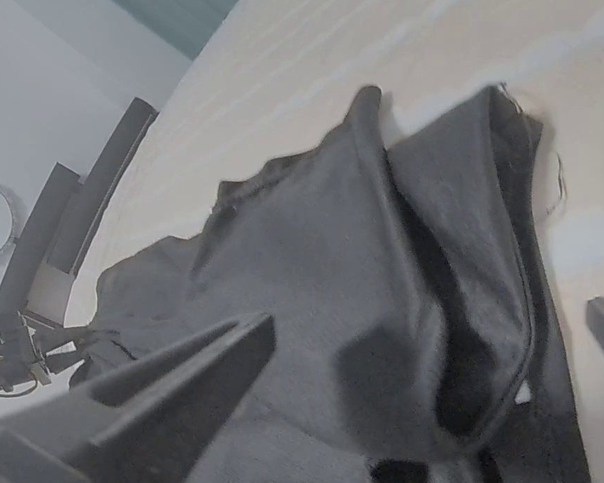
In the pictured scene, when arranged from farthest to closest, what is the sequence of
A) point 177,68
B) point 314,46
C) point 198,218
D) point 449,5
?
point 177,68 → point 198,218 → point 314,46 → point 449,5

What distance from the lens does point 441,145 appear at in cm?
11.0

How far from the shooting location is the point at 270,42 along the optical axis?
0.45 meters

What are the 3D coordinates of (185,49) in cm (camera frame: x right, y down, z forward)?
(-94.4, -134.1, 251.0)

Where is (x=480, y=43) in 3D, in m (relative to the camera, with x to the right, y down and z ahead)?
(0.080, -0.090, 0.135)

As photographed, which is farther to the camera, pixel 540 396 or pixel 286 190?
pixel 286 190

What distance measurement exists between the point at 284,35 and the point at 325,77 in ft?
0.70

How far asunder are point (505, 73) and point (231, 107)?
0.39 meters

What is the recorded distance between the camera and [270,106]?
12.89 inches

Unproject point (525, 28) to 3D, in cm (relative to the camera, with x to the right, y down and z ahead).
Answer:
(9.2, -8.8, 11.5)

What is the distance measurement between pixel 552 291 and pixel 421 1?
0.662 feet

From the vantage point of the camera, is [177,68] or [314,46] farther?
[177,68]

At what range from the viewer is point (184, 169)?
49.8 centimetres

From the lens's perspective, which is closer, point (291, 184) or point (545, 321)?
point (545, 321)

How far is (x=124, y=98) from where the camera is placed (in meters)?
2.37

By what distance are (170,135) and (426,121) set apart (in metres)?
0.72

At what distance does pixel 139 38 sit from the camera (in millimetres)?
2324

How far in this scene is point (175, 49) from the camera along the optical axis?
2.51 meters

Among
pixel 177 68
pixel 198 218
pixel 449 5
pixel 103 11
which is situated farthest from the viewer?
pixel 177 68

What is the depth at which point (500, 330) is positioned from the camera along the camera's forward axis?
93mm

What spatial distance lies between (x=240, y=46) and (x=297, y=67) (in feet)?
1.29

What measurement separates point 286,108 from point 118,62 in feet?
8.45

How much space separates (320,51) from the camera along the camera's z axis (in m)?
0.29
